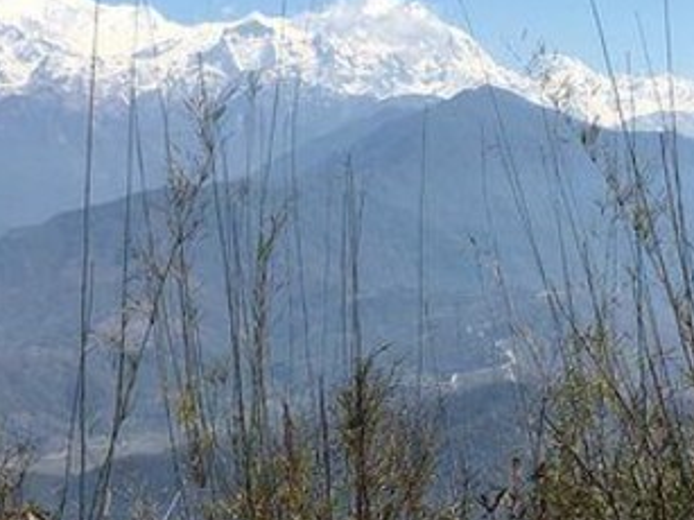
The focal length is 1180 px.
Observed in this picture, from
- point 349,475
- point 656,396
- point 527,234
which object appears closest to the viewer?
point 349,475

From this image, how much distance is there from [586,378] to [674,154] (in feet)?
3.81

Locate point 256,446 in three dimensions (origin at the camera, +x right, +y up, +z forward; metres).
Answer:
(-0.29, -0.60, 3.91)

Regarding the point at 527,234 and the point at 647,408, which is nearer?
the point at 647,408

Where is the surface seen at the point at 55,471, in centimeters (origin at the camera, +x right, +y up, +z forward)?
(-129, -94, 547)

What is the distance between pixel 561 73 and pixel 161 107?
1910mm

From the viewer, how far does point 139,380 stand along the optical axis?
13.3 feet

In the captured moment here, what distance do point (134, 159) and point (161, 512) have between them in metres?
1.41

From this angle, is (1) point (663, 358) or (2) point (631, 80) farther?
(2) point (631, 80)

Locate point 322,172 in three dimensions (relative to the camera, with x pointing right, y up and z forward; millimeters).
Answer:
(-113, 418, 5636)

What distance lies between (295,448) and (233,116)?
161 centimetres

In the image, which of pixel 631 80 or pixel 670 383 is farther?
pixel 631 80

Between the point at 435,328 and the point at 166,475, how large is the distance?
5.33ft

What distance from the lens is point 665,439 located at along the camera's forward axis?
4497 millimetres

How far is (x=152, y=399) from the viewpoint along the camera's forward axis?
455 centimetres

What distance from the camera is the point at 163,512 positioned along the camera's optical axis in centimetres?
371

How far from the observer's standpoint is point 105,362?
4.20 metres

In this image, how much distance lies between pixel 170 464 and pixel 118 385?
58cm

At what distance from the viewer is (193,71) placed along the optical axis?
4.93 metres

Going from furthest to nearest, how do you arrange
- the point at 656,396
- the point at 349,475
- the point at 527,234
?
the point at 527,234 → the point at 656,396 → the point at 349,475

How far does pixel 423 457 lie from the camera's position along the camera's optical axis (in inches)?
163

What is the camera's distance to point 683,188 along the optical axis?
5506 millimetres

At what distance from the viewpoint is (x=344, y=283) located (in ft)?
15.8
